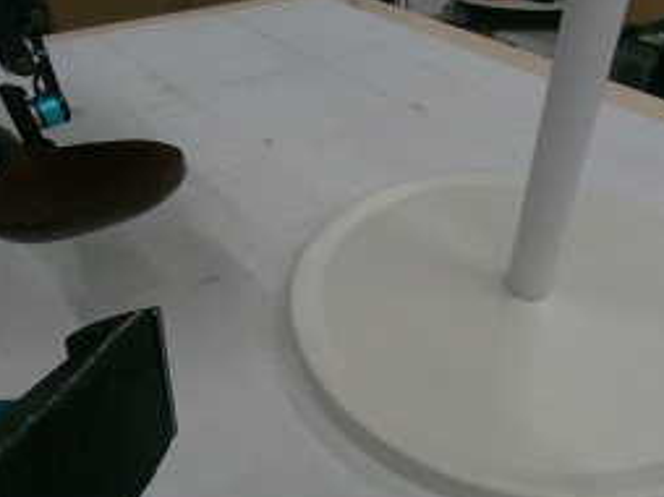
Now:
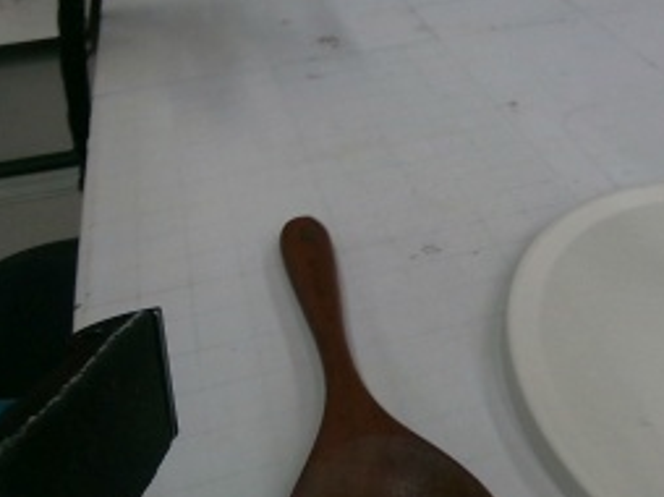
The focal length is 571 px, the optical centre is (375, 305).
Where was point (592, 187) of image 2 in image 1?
[351, 197]
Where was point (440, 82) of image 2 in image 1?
[194, 133]
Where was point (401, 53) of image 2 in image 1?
[150, 114]
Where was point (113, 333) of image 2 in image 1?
on the gripper
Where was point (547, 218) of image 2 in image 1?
[317, 230]
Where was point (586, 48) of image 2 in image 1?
[325, 88]
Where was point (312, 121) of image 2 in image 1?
hidden
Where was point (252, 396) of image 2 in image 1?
hidden
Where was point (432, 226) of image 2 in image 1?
[208, 259]
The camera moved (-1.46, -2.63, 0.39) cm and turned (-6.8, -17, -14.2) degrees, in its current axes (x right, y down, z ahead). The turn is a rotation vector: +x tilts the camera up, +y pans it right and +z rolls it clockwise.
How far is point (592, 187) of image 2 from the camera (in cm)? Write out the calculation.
Same point in image 1: (351, 197)
Lens distortion: small
With the camera's turn undone = (351, 197) rotated by (6.8, 17, 14.2) degrees = (563, 138)
Disparity in y = 138 - 187 = -49 px
Pixels from centre = 138 - 305 = -167 px
Depth = (focal length * move down - pixels from centre * move ahead) / disparity = (571 * (-2.63) - (-167) * 0.39) / (-49) = (-1501.73 - (-65.13)) / (-49) = -1436.6 / (-49) = 29.3 cm
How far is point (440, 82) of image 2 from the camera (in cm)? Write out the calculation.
Same point in image 1: (194, 133)
Lens distortion: small
With the camera's turn undone = (194, 133) rotated by (6.8, 17, 14.2) degrees = (419, 45)
Disparity in y = 45 - 82 = -37 px
Pixels from centre = 45 - 305 = -260 px
Depth = (focal length * move down - pixels from centre * move ahead) / disparity = (571 * (-2.63) - (-260) * 0.39) / (-37) = (-1501.73 - (-101.4)) / (-37) = -1400.33 / (-37) = 37.8 cm
